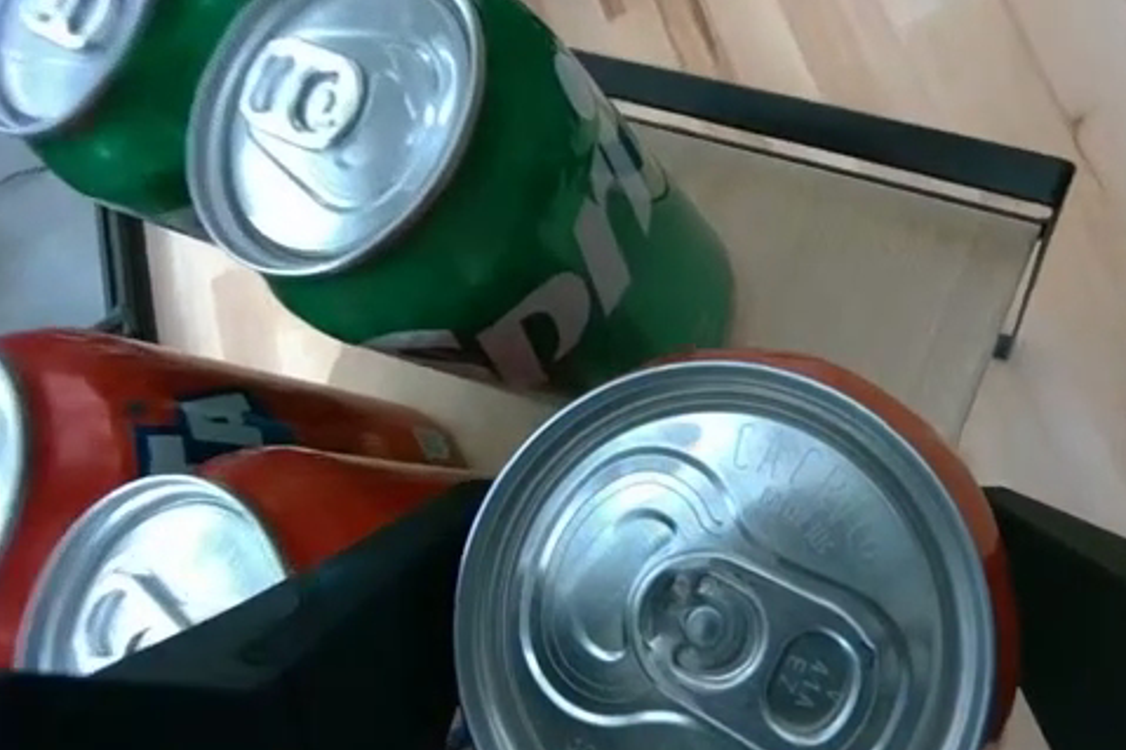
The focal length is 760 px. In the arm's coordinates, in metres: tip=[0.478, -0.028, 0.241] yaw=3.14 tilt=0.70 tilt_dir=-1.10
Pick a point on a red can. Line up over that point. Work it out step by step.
Red can: pixel (727, 588)
Where the gripper would land: (735, 516)
Offset right in the image ≈ 0.008 m
Offset up in the image ≈ -0.010 m
Image right, in the arm's axes = (cos(yaw), sin(yaw)) = (cos(3.14), sin(3.14)) = (-1.000, 0.002)
Image up, in the arm's axes = (-sin(yaw), cos(yaw)) = (-0.002, -1.000)
Move = offset right × image right + offset up × image up = 0.008 × (-1.000, 0.002) + (-0.010) × (-0.002, -1.000) = (-0.008, 0.010) m
Goal = tip + move = (0.478, -0.028) + (-0.008, 0.010) = (0.470, -0.018) m
Length of the move = √((-0.008)² + 0.010²) = 0.013 m
Lined up to begin with (within 0.02 m)? 0.013 < 0.02, so yes
